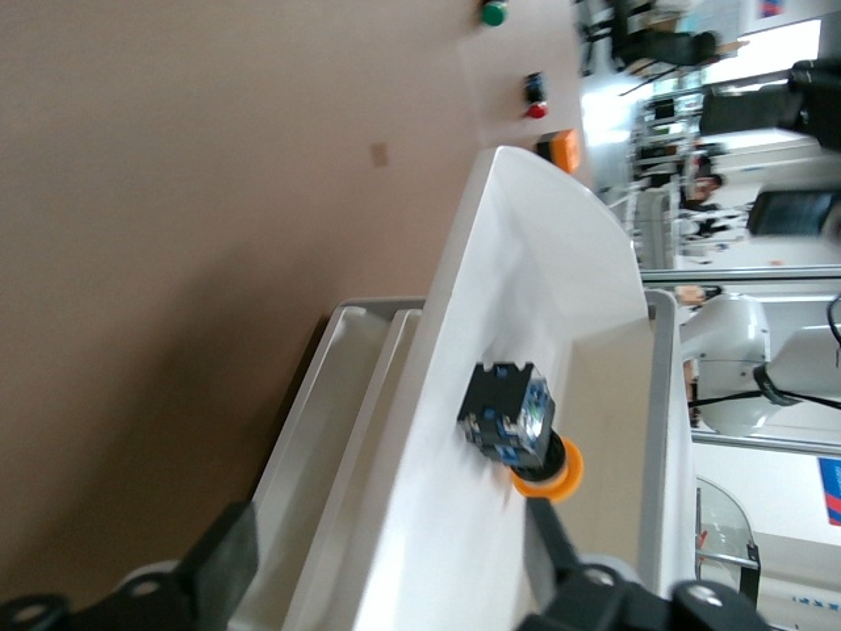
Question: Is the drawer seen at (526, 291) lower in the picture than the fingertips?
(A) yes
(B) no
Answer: B

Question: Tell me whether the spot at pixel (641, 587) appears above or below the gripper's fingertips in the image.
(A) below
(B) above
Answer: A

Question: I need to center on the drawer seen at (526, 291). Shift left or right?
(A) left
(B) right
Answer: B

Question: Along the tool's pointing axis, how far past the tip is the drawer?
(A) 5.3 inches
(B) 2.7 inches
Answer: A

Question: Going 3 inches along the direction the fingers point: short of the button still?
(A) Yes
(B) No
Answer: B

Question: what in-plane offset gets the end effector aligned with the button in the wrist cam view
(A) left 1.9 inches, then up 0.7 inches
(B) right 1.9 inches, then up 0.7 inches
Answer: B

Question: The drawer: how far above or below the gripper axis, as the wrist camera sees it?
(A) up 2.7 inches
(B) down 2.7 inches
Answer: A

